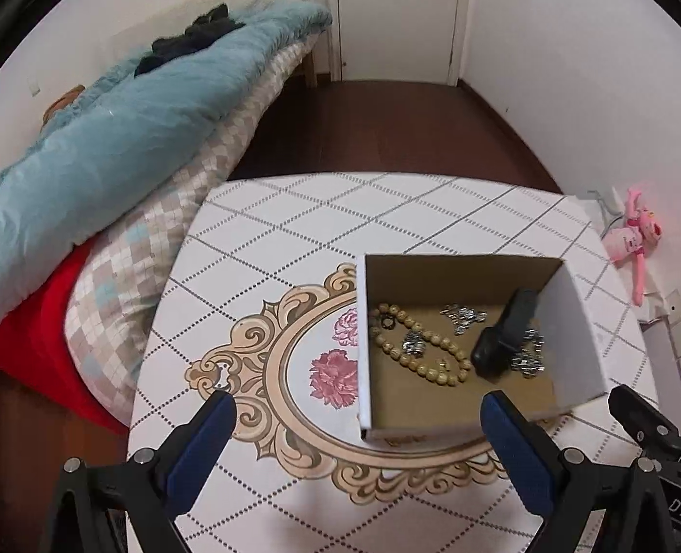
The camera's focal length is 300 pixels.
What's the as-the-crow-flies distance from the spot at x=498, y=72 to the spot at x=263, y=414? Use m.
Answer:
1.922 m
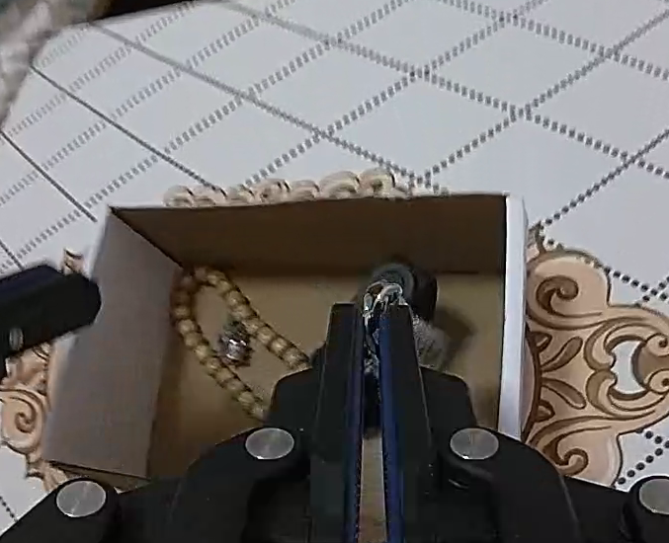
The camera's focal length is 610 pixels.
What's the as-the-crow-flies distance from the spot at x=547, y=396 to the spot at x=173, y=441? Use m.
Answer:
0.177 m
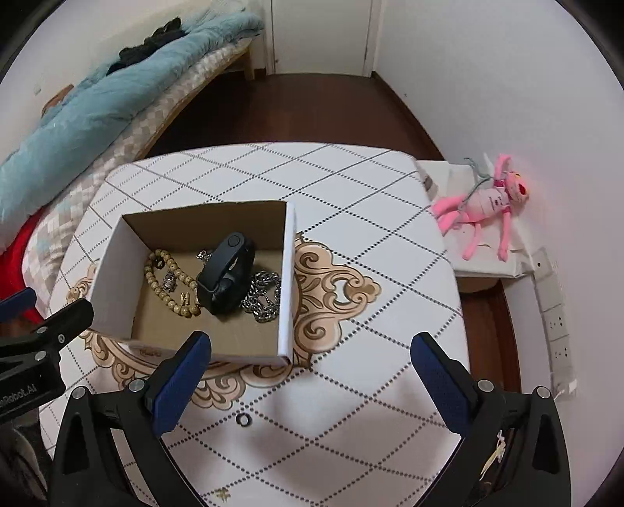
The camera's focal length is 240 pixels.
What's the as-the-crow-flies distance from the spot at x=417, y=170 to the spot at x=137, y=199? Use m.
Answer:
0.436 m
